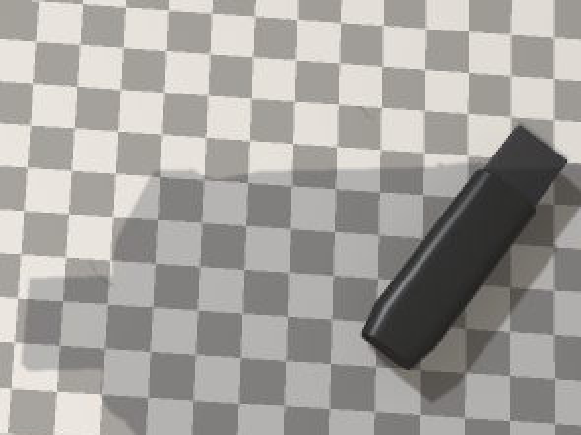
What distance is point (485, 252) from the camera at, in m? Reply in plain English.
In this image, the depth of point (485, 252) is roughly 0.300 metres.
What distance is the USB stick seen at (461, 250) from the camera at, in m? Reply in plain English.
In this image, the depth of the USB stick seen at (461, 250) is roughly 0.299 metres.
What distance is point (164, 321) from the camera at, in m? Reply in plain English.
In this image, the depth of point (164, 321) is roughly 0.295 metres.
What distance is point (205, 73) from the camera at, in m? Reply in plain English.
In this image, the depth of point (205, 73) is roughly 0.308 metres.
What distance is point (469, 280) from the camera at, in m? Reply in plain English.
In this image, the depth of point (469, 280) is roughly 0.298 metres.
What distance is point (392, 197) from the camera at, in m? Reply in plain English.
In this image, the depth of point (392, 197) is roughly 0.308 metres.
